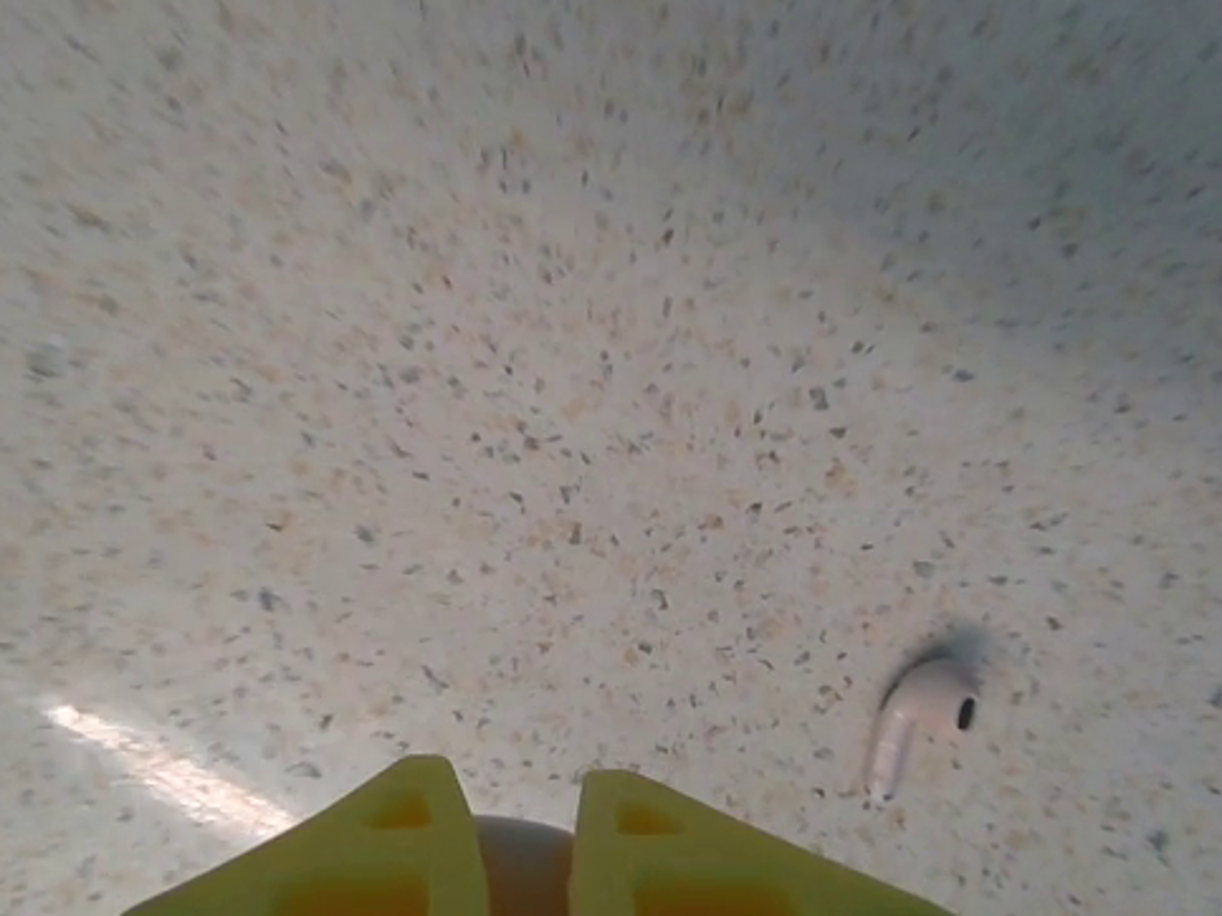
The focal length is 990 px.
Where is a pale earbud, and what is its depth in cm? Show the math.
Location: (932, 697)
Opposite edges: (869, 760), (967, 672)
Size in the image = sqrt((967 - 869)**2 + (760 - 672)**2) = 132 px
Physical size ~ 2.6 cm
Depth = focal length * physical size / size in the image = 990 * 2.6 / 132 = 19.5 cm
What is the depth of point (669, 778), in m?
0.208
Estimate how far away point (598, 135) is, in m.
0.201
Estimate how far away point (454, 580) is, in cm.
21.0
